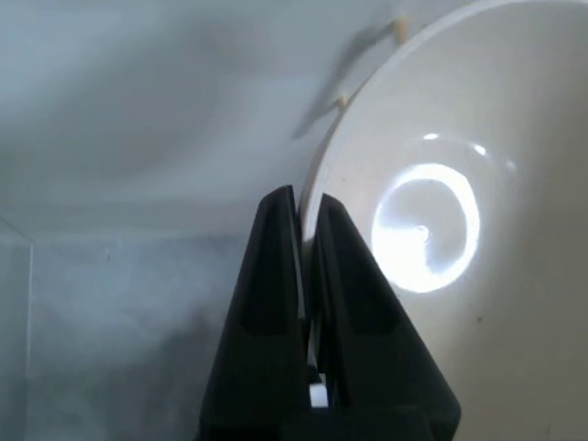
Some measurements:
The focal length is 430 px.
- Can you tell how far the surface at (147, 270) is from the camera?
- 30.6 inches
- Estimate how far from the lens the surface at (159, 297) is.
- 30.8 inches
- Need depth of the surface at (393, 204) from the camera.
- 7.0 inches
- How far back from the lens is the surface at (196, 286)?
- 31.8 inches
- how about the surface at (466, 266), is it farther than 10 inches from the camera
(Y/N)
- N
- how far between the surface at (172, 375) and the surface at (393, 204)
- 28.0 inches
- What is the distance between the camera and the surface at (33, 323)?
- 27.8 inches
